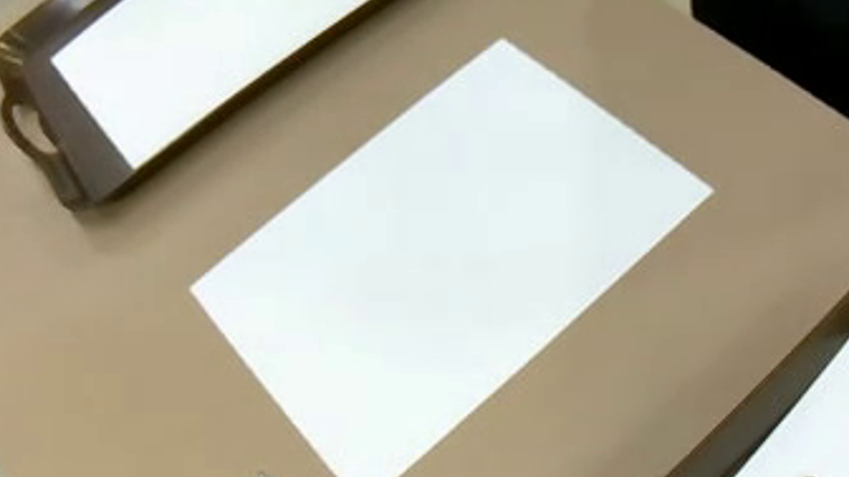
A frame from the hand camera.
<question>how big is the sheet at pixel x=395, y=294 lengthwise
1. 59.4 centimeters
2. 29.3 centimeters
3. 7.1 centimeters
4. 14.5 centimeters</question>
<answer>2</answer>
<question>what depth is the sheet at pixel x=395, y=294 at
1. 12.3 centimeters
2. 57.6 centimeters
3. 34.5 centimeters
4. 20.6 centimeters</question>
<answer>2</answer>
